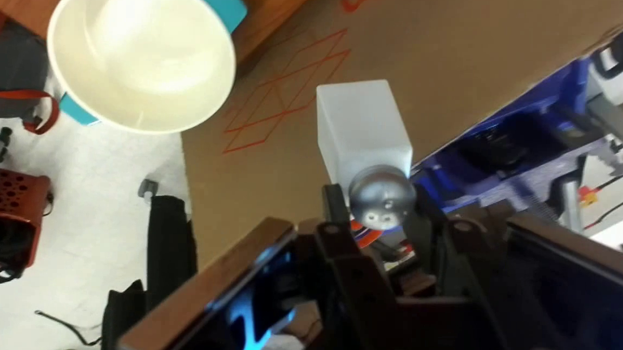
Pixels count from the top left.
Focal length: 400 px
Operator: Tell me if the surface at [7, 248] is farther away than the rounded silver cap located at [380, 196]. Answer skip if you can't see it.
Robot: Yep
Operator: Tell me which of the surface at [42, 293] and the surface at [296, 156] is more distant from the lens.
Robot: Between the surface at [42, 293] and the surface at [296, 156], the greater distance from the camera belongs to the surface at [42, 293].
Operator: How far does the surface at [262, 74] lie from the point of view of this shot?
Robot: The surface at [262, 74] has a depth from the camera of 0.376 meters.
